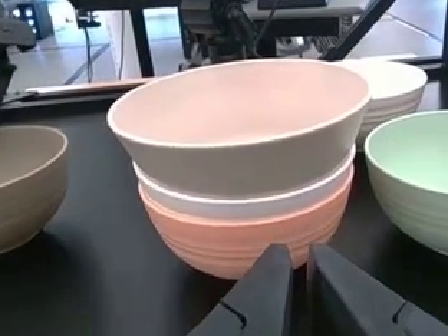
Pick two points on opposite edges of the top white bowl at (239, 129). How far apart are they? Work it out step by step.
True size ≈ 13.5 cm
Edge pixels: (122, 143), (362, 116)
Size in the image = √((362 − 122)² + (143 − 116)²) = 242 px
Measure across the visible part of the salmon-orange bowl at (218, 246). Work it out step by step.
True size ≈ 11.6 cm
Edge pixels: (160, 234), (340, 220)
Size in the image = √((340 − 160)² + (234 − 220)²) = 181 px
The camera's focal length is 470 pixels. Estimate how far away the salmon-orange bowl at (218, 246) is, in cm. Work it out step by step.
Distance = focal length × true size / size in the image = 470 × 11.6 / 181 = 30.1 cm
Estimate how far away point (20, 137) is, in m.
0.459
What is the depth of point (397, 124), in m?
0.387
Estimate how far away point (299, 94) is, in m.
0.366
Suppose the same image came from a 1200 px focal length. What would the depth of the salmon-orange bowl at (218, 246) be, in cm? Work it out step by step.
Distance = focal length × true size / size in the image = 1200 × 11.6 / 181 = 76.9 cm
